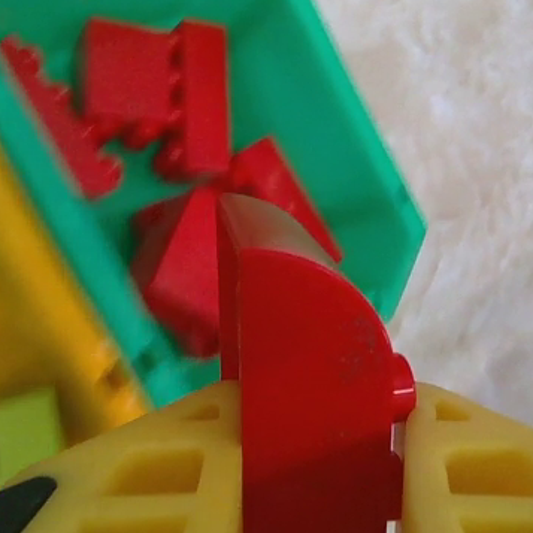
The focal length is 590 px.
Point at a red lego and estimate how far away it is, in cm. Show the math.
Location: (96, 169)
Edge pixels: (17, 38), (109, 191)
Size in pixels = √((109 − 17)² + (191 − 38)²) = 179 px
Actual size ≈ 6.2 cm
Depth = focal length × actual size ÷ size in pixels = 590 × 6.2 ÷ 179 = 20.4 cm
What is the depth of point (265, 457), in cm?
6.8
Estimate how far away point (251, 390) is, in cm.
6.8
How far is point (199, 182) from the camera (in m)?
0.24
